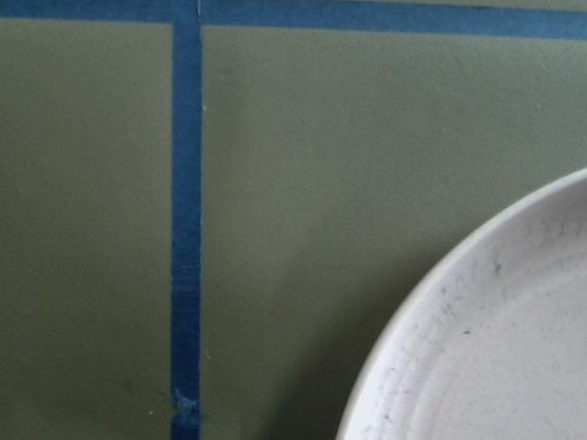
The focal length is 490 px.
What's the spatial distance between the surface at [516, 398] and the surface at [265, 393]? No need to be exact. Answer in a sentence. A string stretched from the surface at [516, 398] to the surface at [265, 393] would measure 3 inches.
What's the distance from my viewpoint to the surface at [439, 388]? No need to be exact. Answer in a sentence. From the lens, the surface at [439, 388] is about 6 inches away.
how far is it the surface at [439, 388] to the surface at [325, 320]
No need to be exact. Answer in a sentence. The vector from the surface at [439, 388] to the surface at [325, 320] has a length of 2 inches.
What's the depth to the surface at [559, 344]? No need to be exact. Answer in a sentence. The estimated depth of the surface at [559, 344] from the camera is 7 inches.
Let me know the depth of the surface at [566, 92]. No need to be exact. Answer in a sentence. In camera coordinates, the surface at [566, 92] has a depth of 7 inches.
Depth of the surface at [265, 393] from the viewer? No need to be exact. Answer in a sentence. The depth of the surface at [265, 393] is 7 inches.
